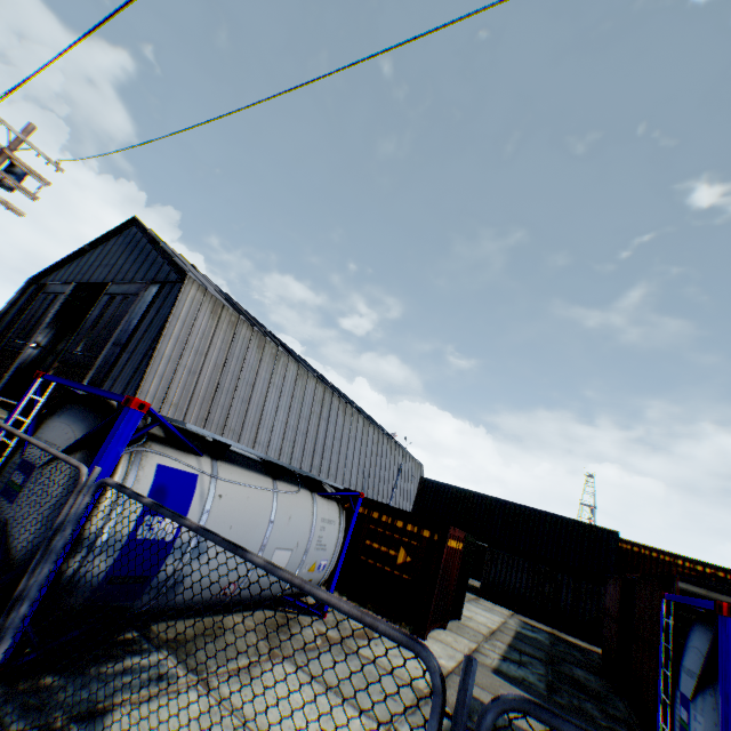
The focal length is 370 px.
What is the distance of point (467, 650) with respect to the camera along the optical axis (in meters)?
10.4

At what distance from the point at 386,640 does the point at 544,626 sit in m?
16.1

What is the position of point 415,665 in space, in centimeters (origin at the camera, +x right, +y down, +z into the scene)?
(108, 651, 794)

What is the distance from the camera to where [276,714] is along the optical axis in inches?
184

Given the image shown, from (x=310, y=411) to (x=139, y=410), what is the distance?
87.8 ft

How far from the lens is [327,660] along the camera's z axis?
6.68 meters

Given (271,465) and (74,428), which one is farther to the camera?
(271,465)

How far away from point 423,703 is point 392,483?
134 feet

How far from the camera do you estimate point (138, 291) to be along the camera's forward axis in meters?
23.0

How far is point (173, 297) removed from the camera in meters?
21.3

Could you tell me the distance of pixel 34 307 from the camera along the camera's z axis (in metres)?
29.4

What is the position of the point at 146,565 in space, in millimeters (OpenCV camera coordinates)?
(-2978, 2729, 4977)

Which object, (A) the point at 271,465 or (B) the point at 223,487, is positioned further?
(A) the point at 271,465

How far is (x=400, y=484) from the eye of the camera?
48.7 metres

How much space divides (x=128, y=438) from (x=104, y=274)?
28816mm

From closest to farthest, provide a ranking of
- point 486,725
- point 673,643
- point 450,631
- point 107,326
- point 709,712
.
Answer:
point 486,725 → point 709,712 → point 673,643 → point 450,631 → point 107,326

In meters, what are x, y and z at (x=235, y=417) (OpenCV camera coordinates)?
(-8.30, 3.33, 23.39)

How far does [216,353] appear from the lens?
22.5 meters

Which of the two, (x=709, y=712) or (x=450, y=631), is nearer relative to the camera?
(x=709, y=712)

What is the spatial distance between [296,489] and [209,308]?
17.5 meters

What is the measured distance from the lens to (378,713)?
18.2 ft

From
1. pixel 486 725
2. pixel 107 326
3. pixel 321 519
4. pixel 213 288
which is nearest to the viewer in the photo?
pixel 486 725

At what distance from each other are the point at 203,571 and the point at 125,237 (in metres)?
31.2
